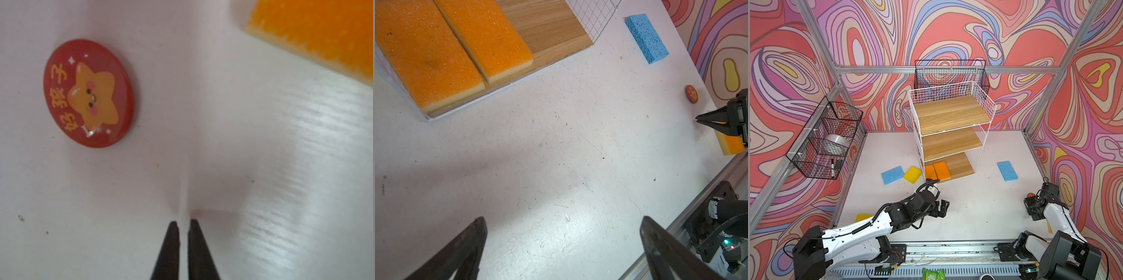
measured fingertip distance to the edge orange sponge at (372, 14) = 9.9 centimetres
